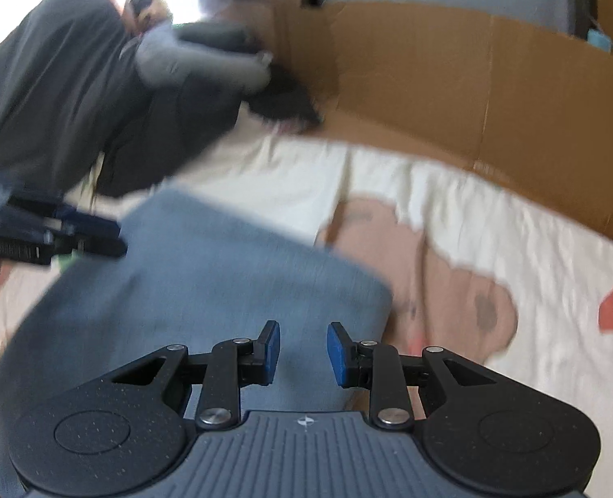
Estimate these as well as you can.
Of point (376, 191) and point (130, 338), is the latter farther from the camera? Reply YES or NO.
NO

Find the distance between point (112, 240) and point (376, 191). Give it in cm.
26.4 centimeters

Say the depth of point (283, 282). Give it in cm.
20.9 centimeters

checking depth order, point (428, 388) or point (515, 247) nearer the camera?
Point (428, 388)

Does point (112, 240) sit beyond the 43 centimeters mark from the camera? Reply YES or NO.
NO

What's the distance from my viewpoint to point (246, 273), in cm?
21.5 centimeters

